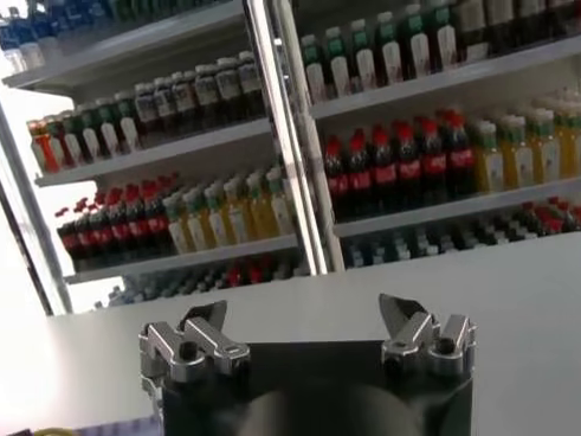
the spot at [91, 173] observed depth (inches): 52.3
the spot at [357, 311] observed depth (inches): 20.5
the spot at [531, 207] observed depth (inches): 47.8
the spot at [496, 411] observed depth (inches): 12.5
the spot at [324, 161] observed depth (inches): 45.5
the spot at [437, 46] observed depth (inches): 42.3
